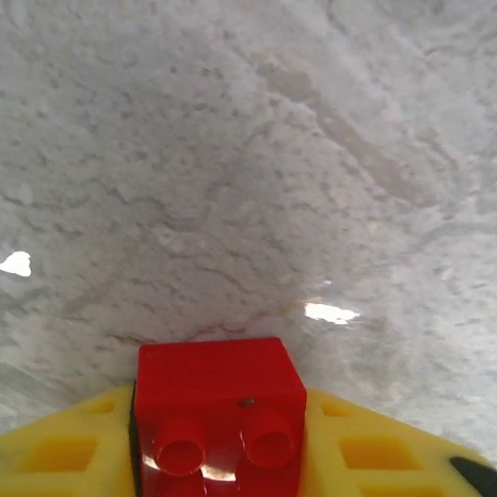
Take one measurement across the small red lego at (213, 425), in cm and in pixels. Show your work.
Physical size ≈ 3.0 cm
Edges: (137, 425), (303, 425)
Size in pixels = 303 - 137 = 166 px
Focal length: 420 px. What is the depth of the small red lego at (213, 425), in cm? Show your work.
Depth = focal length × physical size / size in pixels = 420 × 3.0 / 166 = 7.6 cm
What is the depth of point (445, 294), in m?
0.098
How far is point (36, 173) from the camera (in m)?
0.076
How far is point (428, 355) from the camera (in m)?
0.103
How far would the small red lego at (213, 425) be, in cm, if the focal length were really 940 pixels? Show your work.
Depth = focal length × physical size / size in pixels = 940 × 3.0 / 166 = 17.0 cm
